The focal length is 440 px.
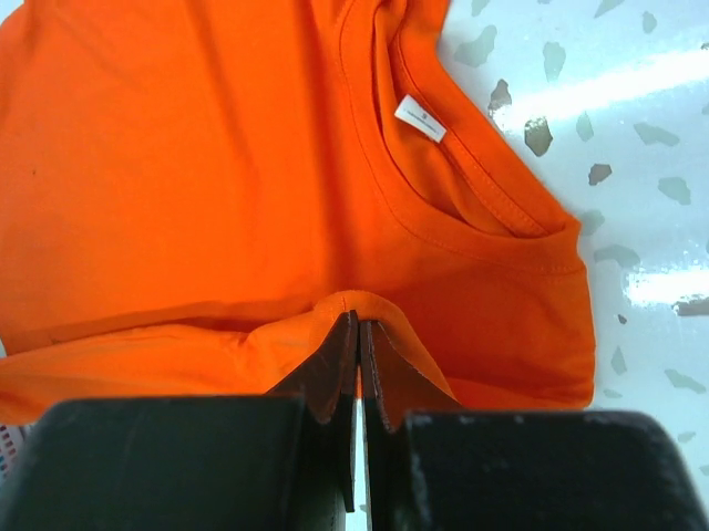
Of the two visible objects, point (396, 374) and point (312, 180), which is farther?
point (312, 180)

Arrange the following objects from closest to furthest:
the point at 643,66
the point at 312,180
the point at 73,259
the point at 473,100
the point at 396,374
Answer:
the point at 396,374, the point at 643,66, the point at 473,100, the point at 312,180, the point at 73,259

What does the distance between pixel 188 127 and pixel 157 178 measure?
0.169 feet

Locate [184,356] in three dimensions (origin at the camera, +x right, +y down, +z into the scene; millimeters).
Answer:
(-141, 67, 342)

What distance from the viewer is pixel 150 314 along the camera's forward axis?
1.207 feet

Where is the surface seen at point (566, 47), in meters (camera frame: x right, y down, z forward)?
(0.092, -0.102, 0.195)

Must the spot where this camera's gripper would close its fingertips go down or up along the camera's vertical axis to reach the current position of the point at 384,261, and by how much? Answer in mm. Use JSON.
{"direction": "up", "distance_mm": 24}

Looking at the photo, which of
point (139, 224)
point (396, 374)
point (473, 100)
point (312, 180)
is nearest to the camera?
point (396, 374)

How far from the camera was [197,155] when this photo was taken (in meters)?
0.30

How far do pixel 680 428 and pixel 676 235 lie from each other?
3.92 inches

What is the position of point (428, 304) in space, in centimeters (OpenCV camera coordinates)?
(3.7, 1.9, 25.2)

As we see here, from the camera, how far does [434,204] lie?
230 mm

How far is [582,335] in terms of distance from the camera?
0.720 feet

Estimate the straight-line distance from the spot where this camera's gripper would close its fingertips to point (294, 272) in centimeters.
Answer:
14.9

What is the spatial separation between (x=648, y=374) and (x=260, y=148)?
252 mm

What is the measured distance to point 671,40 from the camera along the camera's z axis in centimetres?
17.9

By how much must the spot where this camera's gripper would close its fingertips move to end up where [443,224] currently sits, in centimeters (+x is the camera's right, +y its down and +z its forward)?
(4.4, -4.3, 8.1)

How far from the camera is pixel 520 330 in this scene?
0.763ft

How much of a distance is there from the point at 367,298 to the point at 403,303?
0.10 metres

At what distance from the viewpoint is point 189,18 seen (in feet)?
0.89

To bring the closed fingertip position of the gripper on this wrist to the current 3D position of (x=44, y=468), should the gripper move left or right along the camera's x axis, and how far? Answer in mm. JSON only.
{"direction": "left", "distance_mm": 21}

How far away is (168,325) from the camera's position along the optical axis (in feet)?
1.17

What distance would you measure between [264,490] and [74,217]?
0.43 meters

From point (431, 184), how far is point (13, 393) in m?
0.47

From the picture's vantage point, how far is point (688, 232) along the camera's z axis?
7.65 inches

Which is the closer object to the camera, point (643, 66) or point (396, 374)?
point (396, 374)

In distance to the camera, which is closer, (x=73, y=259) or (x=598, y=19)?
(x=598, y=19)
